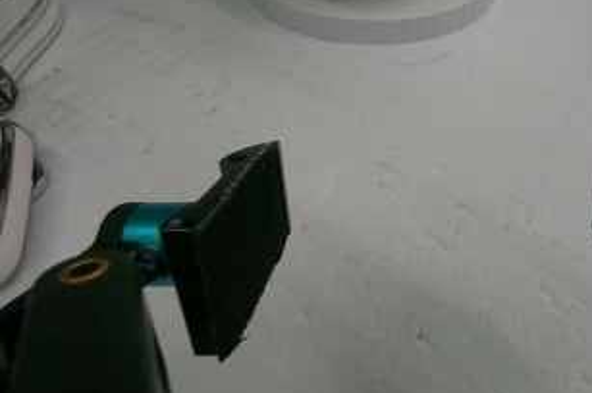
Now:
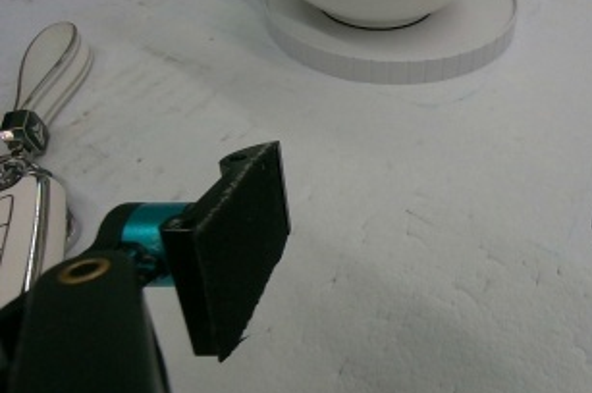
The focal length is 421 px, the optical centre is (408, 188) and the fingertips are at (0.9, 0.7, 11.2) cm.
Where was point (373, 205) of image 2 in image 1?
[345, 157]
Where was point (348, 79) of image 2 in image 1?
[324, 39]
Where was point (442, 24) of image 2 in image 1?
out of view
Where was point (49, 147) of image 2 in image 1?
[18, 102]
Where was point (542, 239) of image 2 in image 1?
[513, 190]
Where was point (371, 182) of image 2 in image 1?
[344, 136]
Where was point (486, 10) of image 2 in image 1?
out of view
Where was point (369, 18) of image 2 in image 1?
out of view
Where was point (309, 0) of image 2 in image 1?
out of view
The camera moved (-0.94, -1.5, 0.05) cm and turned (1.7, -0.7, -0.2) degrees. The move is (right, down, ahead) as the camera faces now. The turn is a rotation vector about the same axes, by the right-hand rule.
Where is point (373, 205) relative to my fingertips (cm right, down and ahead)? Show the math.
Same point in image 1: (345, 157)
Lens distortion: small
Without the rotation = (345, 157) rotated by (-1.7, 0.7, 0.2) degrees = (350, 169)
Shift in y = 169 - 205 = -36 px
Pixels from centre = 169 - 188 = -19 px
Depth = (focal length * move down - pixels from centre * move ahead) / shift = (421 * (-1.5) - (-19) * 0.05) / (-36) = (-631.5 - (-0.95)) / (-36) = -630.55 / (-36) = 17.5 cm
Right of the camera = (x - centre x) * depth / focal length = (373 - 408) * 17.5 / 421 = -1.5 cm
Down from the camera = (y - centre y) * depth / focal length = (205 - 188) * 17.5 / 421 = 0.7 cm
From the fingertips = (right, down, depth) - fingertips = (-1.5, 0.7, 17.5) - (0.9, 0.7, 11.2) = (-2.4, 0.0, 6.3) cm
Between the fingers? no
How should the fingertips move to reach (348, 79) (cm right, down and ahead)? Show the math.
Same point in image 1: (324, 39)
Lens distortion: small
Without the rotation = (324, 39) rotated by (-1.7, 0.7, 0.2) degrees = (331, 53)
Shift in y = 53 - 79 = -26 px
Pixels from centre = 53 - 188 = -135 px
Depth = (focal length * move down - pixels from centre * move ahead) / shift = (421 * (-1.5) - (-135) * 0.05) / (-26) = (-631.5 - (-6.75)) / (-26) = -624.75 / (-26) = 24.0 cm
Right of the camera = (x - centre x) * depth / focal length = (348 - 408) * 24.0 / 421 = -3.4 cm
Down from the camera = (y - centre y) * depth / focal length = (79 - 188) * 24.0 / 421 = -6.2 cm
From the fingertips = (right, down, depth) - fingertips = (-3.4, -6.2, 24.0) - (0.9, 0.7, 11.2) = (-4.3, -6.9, 12.8) cm
Between the fingers? no
